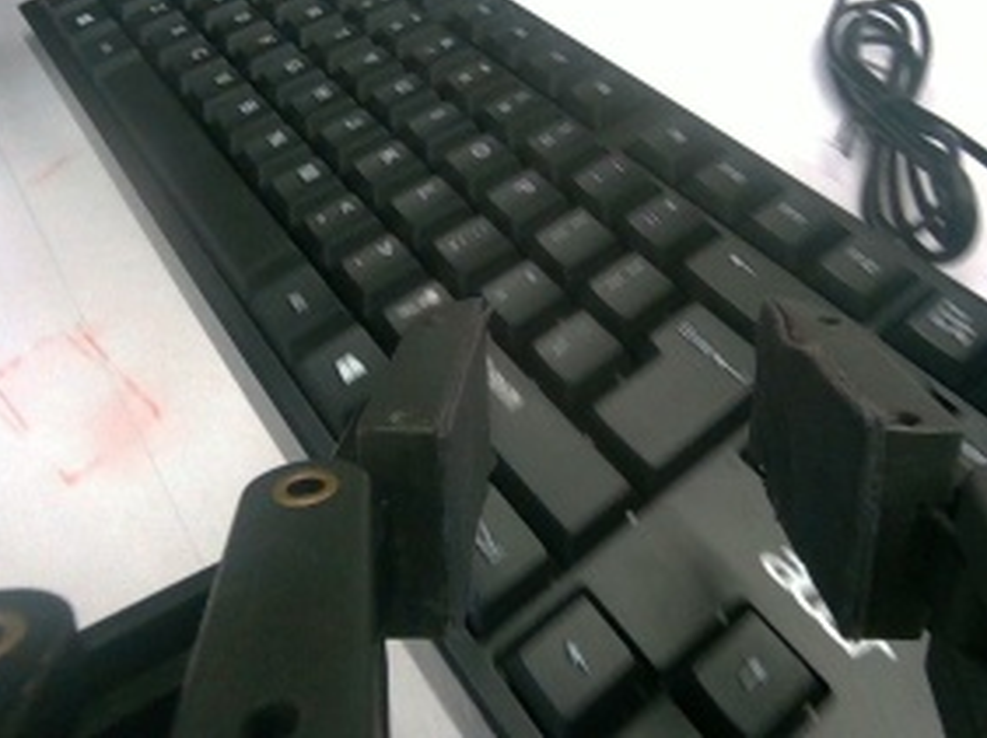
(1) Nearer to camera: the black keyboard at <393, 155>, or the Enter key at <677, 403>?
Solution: The Enter key.
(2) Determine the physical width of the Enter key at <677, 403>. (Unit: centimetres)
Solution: 2.0 centimeters.
